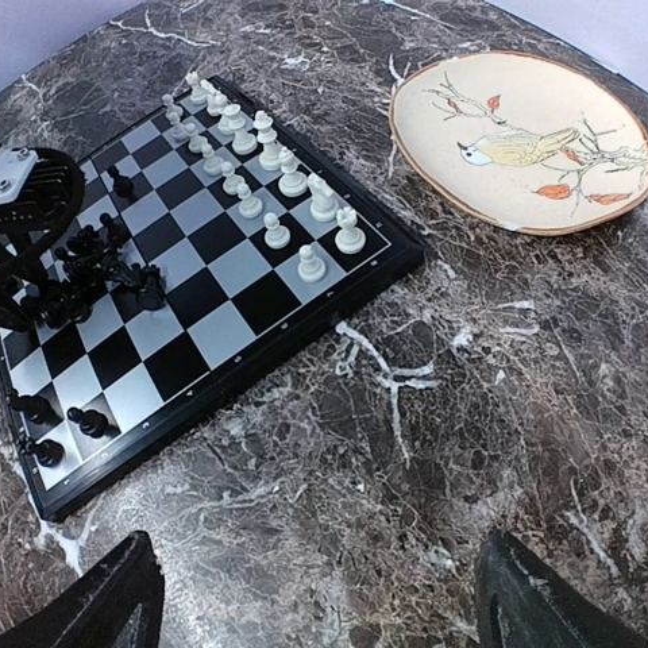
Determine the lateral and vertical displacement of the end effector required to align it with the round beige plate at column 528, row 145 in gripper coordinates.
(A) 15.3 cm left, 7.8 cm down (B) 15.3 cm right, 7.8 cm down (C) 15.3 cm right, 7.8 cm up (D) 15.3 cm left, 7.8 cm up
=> (C) 15.3 cm right, 7.8 cm up
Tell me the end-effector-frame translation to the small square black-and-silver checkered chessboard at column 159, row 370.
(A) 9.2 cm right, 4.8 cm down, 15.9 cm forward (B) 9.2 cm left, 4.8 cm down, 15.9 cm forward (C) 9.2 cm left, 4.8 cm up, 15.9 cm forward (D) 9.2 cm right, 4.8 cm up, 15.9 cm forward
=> (B) 9.2 cm left, 4.8 cm down, 15.9 cm forward
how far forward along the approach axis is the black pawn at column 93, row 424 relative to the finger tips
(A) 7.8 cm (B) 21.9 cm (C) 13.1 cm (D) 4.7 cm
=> (C) 13.1 cm
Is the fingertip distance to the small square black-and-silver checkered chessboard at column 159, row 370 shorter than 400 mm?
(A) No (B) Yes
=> (B) Yes
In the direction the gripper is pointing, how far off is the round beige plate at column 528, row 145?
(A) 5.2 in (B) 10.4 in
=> (B) 10.4 in
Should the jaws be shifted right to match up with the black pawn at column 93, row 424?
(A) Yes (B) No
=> (B) No
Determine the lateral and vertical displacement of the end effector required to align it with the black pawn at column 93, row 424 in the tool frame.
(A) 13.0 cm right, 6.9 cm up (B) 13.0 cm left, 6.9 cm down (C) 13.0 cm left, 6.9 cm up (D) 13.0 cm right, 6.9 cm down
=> (B) 13.0 cm left, 6.9 cm down
